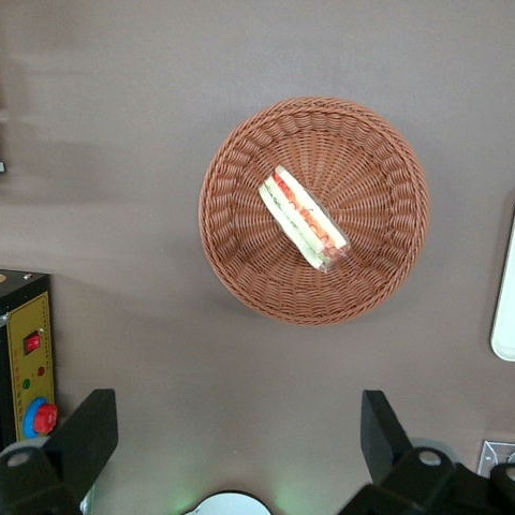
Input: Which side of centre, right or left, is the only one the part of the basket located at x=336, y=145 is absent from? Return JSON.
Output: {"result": "left"}
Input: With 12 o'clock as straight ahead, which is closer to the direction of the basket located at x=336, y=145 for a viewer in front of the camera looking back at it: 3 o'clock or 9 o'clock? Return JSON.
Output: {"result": "9 o'clock"}
